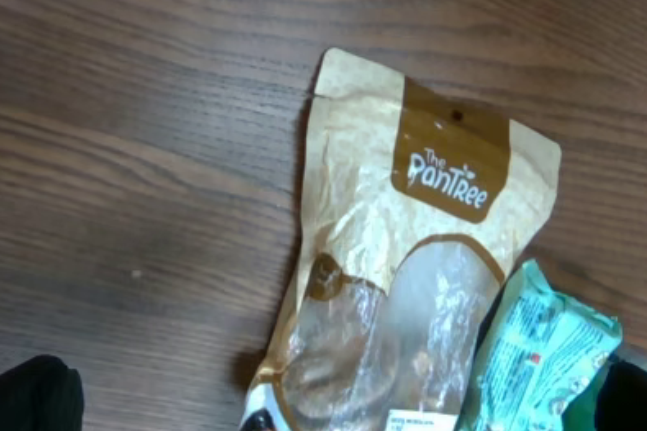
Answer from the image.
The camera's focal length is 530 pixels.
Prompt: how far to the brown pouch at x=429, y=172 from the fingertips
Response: 181 mm

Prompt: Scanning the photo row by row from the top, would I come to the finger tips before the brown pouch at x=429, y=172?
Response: No

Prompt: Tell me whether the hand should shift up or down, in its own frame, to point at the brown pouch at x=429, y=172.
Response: Down

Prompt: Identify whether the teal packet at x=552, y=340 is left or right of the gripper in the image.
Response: Right

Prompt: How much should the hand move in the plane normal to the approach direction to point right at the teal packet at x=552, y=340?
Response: Right by 124 mm, then down by 129 mm

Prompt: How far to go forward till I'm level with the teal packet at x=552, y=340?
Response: 161 mm

